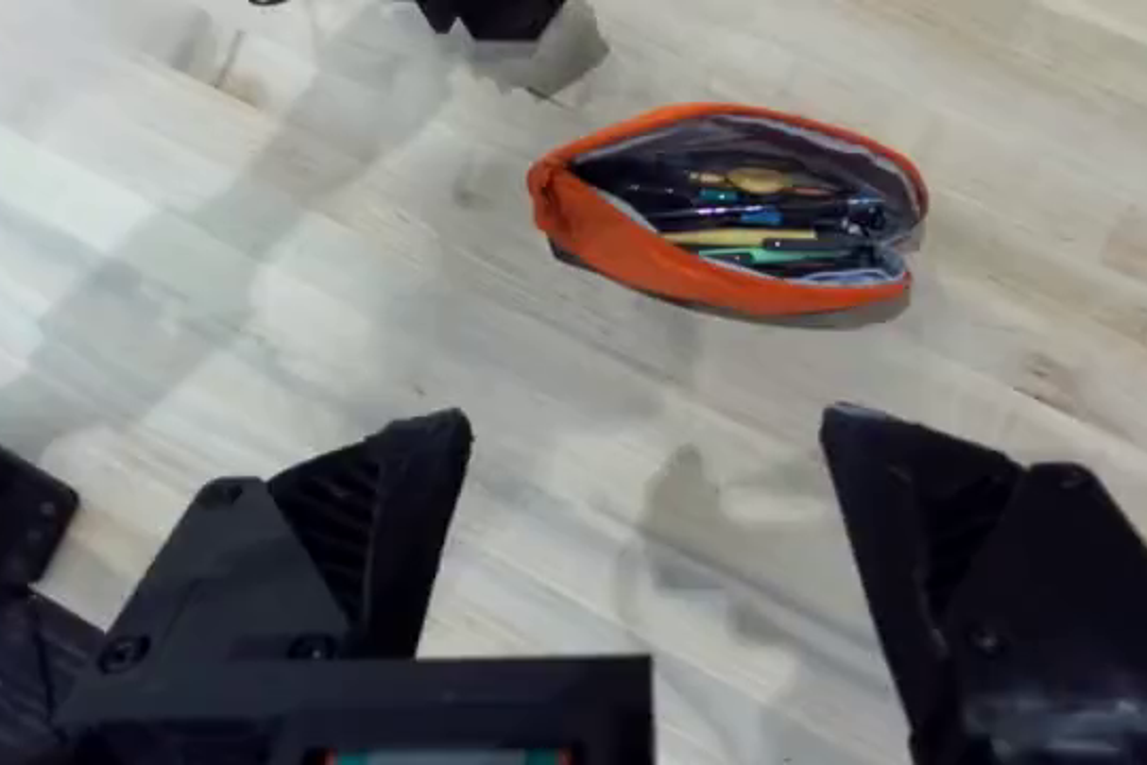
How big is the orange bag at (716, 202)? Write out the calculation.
Real span ≈ 23.7 cm
Edge pixels: (534, 165), (915, 244)
Span in the image = sqrt((915 - 534)^2 + (244 - 165)^2) = 389 px
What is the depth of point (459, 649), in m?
0.49
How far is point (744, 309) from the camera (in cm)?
44.2
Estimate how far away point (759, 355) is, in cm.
48.6
